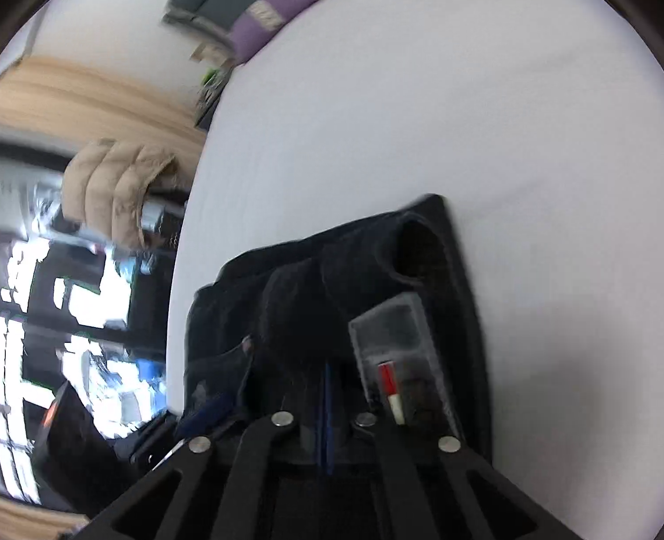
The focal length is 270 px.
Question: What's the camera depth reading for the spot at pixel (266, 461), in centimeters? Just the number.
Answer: 5.8

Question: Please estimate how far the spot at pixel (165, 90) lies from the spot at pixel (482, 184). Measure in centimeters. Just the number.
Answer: 219.7

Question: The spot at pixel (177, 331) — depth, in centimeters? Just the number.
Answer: 37.9

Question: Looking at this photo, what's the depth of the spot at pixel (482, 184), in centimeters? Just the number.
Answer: 13.0

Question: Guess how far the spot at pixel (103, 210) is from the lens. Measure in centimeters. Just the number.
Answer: 88.4

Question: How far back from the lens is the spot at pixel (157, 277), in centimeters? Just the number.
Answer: 133.1

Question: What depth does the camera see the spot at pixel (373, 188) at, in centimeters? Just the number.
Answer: 18.6

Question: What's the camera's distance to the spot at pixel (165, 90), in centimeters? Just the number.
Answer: 137.1

